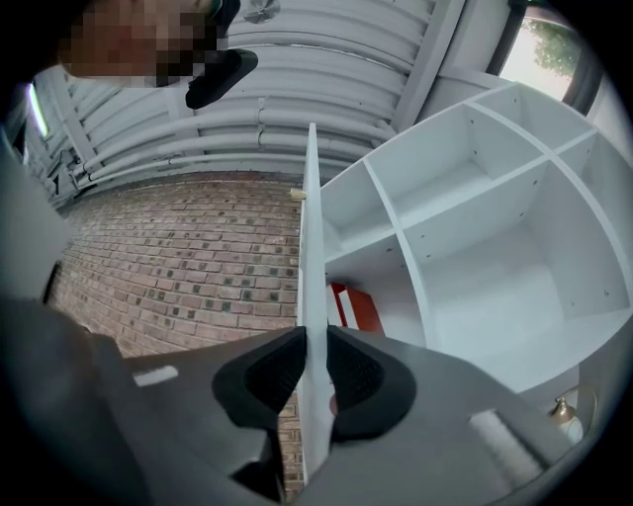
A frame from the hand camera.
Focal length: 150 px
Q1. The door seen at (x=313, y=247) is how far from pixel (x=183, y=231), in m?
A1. around 0.986 m

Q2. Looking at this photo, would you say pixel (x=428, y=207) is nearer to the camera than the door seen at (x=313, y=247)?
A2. no

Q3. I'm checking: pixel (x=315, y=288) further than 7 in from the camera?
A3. no

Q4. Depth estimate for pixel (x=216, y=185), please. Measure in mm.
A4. around 953 mm

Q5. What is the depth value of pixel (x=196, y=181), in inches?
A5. around 37.7 in

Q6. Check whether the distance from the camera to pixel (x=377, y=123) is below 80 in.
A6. yes

